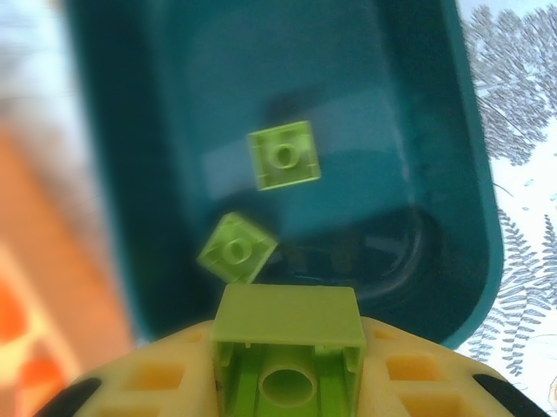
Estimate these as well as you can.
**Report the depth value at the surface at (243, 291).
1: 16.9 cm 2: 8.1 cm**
2

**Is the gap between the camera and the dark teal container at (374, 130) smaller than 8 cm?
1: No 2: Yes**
1

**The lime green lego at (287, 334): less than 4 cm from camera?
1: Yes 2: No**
2

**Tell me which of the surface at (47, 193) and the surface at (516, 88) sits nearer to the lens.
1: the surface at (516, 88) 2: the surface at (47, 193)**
1

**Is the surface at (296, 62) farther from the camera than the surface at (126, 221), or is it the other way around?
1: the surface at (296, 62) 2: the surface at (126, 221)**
1

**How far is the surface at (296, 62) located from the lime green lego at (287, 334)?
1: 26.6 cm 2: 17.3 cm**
2

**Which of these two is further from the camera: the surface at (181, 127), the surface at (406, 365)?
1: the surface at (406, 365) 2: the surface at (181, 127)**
2

